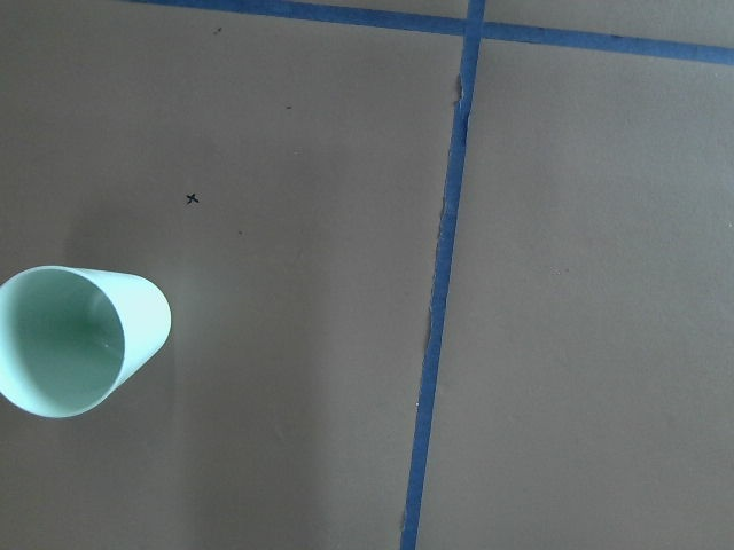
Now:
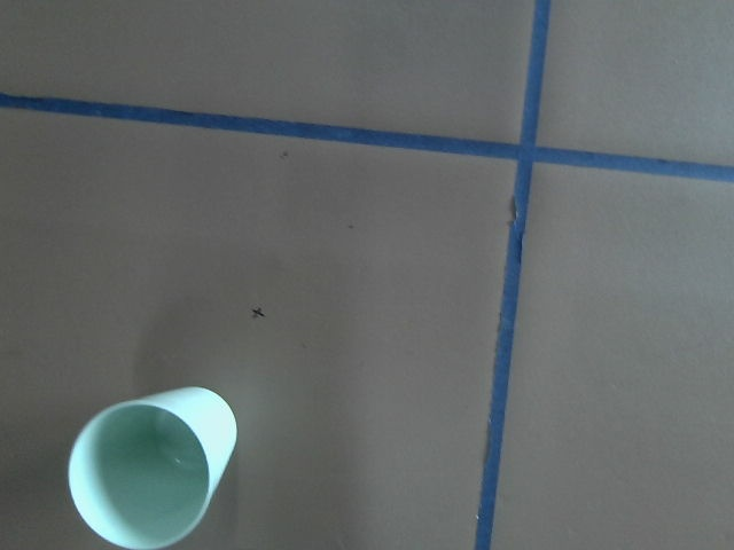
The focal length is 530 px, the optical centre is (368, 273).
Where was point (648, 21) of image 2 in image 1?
out of view
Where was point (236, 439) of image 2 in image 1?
[171, 327]
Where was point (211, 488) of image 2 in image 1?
[130, 362]
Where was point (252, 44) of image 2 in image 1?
out of view
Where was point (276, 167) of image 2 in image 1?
[210, 43]
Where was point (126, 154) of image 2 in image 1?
[52, 29]
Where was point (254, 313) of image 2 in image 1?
[188, 199]
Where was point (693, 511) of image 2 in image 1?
[637, 401]
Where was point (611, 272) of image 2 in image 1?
[559, 155]
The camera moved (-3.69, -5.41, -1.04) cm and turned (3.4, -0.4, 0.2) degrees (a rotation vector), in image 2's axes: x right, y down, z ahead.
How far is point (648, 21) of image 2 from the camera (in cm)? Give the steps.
Same point in image 1: out of view, so can't triangulate
Depth ≈ 34.6 cm
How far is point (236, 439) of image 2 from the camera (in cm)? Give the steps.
Same point in image 1: (171, 327)
Lens distortion: small
Without the rotation = (171, 327) rotated by (-3.4, 0.4, -0.2) degrees = (174, 360)
Shift in y = 360 − 439 = -79 px
Pixels from centre = 360 − 273 = 87 px
Depth = (focal length × move down − pixels from centre × move ahead) / shift = (530 × (-5.41) − 87 × (-1.04)) / (-79) = (-2867.3 − (-90.48)) / (-79) = -2776.82 / (-79) = 35.1 cm
